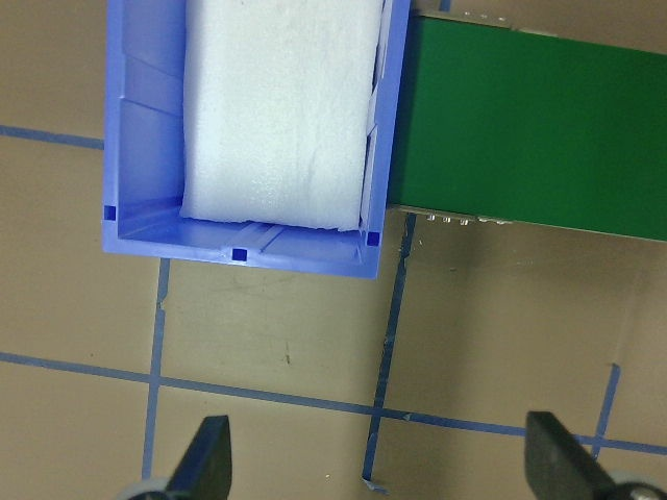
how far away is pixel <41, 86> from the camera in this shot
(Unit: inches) 18.3 inches
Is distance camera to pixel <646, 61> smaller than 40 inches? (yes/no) yes
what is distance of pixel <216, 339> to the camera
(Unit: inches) 19.8 inches
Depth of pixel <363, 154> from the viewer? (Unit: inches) 17.2 inches
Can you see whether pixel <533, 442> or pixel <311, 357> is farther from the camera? pixel <311, 357>
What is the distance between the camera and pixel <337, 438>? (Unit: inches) 20.5 inches
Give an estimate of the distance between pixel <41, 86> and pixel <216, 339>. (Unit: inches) 11.8 inches
